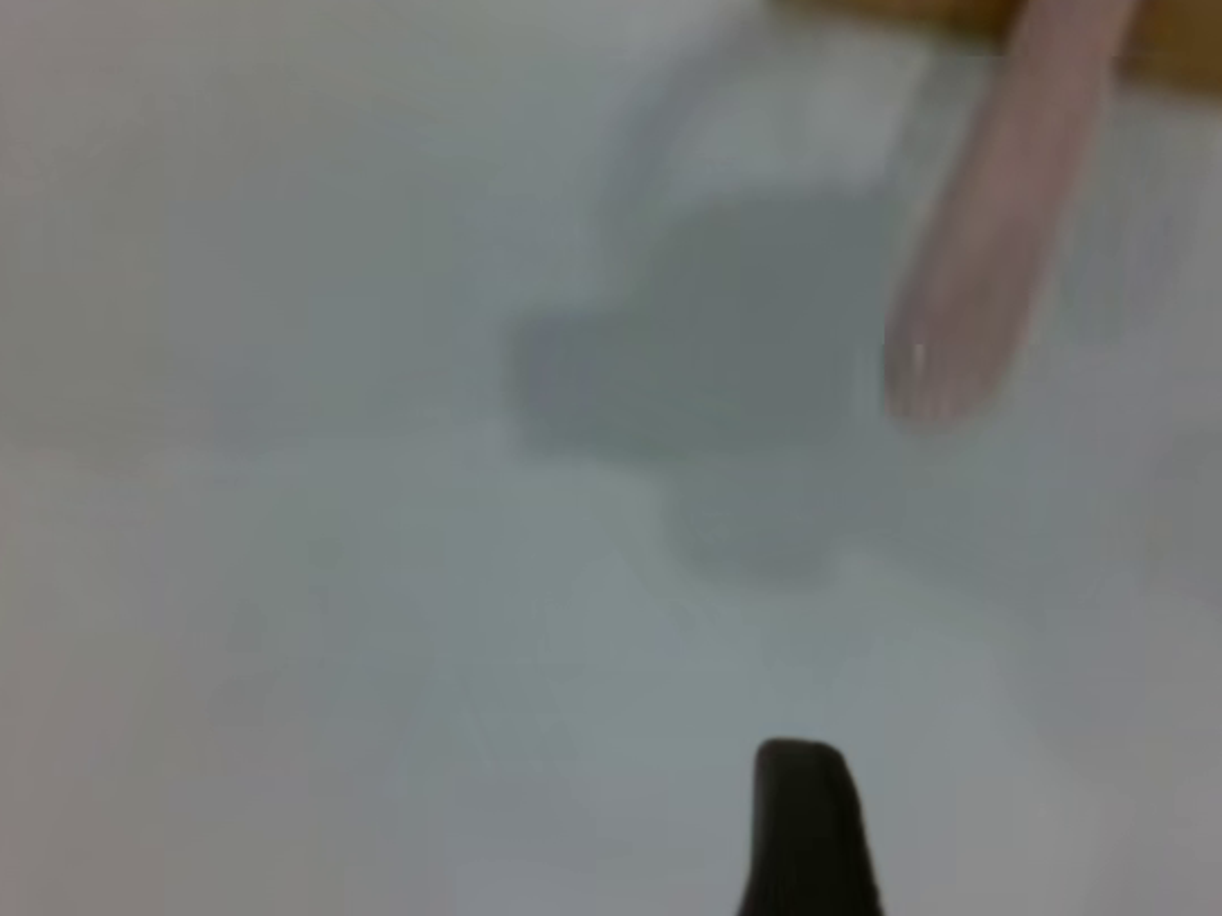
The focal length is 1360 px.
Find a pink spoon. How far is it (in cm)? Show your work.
Position in the image: (968, 295)
Edges: (972, 139), (1074, 181)
Size in pixels = sqrt((1074 - 972)^2 + (181 - 139)^2) = 110 px
Actual size ≈ 1.2 cm
Distance from the camera = focal length * actual size / size in pixels = 1360 * 1.2 / 110 = 14.8 cm
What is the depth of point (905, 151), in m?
0.185
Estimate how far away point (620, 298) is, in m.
0.195
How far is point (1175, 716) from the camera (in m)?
0.216
